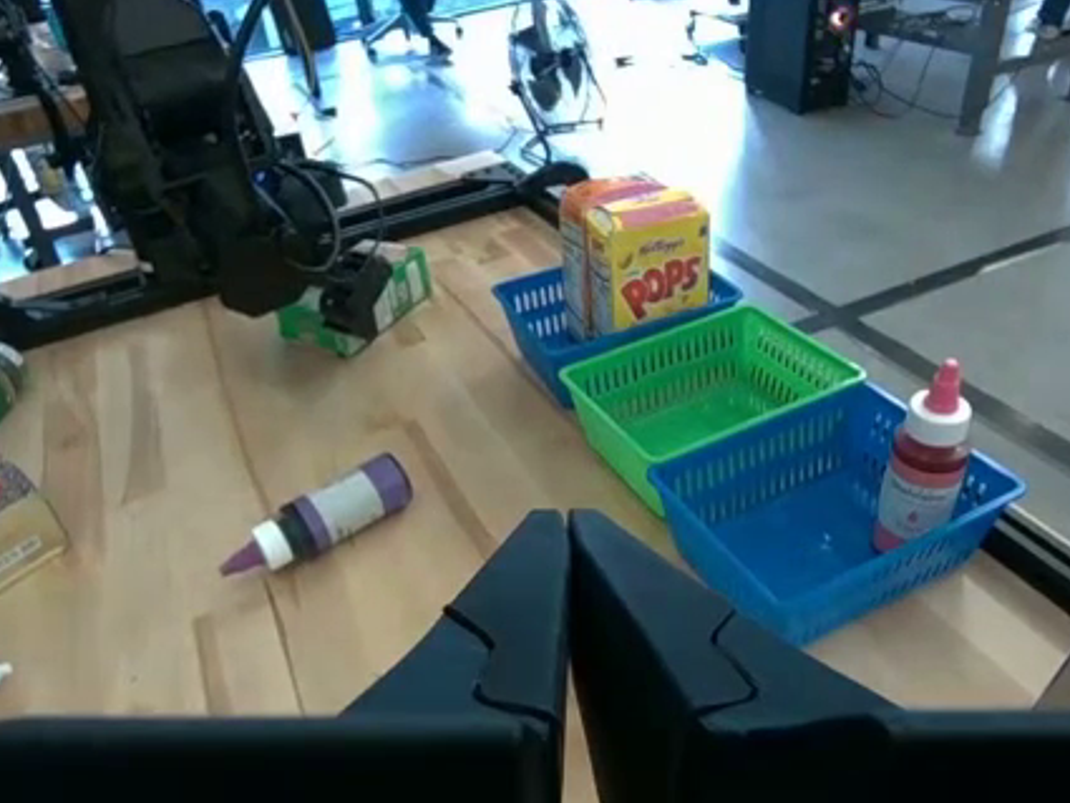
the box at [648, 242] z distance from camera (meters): 0.528
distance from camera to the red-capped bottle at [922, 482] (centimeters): 39.7
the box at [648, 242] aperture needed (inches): 3.1
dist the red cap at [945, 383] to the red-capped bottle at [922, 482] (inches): 2.0
